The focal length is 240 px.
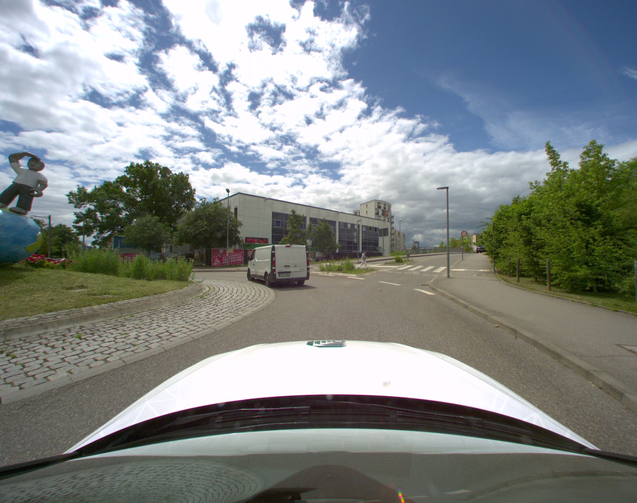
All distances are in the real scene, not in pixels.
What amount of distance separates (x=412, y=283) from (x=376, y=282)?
1722 millimetres

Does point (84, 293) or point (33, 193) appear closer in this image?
point (84, 293)

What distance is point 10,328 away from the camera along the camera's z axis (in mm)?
4007

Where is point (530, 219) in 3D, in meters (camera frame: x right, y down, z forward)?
(8.48, -1.21, 9.73)

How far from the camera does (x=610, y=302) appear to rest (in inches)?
230

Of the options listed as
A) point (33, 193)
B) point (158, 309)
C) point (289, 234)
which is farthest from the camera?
point (289, 234)

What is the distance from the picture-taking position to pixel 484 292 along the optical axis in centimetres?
804

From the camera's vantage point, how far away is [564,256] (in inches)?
301

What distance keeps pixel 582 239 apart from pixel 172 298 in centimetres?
1270

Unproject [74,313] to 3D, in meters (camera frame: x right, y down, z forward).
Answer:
(-5.08, 1.28, 4.89)

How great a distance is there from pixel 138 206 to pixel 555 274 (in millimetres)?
48121

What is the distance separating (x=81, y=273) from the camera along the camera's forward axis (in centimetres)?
849

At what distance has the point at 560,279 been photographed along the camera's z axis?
7.98 metres

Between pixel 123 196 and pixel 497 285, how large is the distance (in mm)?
45999

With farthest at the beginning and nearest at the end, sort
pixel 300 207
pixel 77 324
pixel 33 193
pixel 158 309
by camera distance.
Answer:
pixel 300 207, pixel 33 193, pixel 158 309, pixel 77 324

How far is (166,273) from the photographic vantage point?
10925mm

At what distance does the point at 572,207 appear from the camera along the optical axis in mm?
8804

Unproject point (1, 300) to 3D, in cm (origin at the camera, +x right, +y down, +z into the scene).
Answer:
(-718, 112, 532)

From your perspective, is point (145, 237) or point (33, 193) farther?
point (145, 237)

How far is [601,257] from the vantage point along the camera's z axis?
7.65 metres

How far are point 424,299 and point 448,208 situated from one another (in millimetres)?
7824

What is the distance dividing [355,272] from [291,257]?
739cm

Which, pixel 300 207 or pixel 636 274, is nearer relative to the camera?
pixel 636 274
